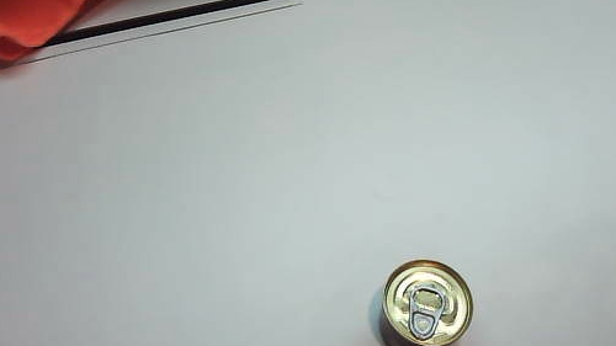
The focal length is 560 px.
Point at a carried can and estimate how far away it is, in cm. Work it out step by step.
Pixel: (425, 310)
Opposite edges: (382, 308), (471, 317)
Apparent size = √((471 - 382)² + (317 - 308)²) = 89 px
Actual size ≈ 5.2 cm
Depth = focal length × actual size / apparent size = 560 × 5.2 / 89 = 32.7 cm
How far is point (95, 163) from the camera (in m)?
0.423
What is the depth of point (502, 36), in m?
0.541
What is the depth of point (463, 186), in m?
0.432
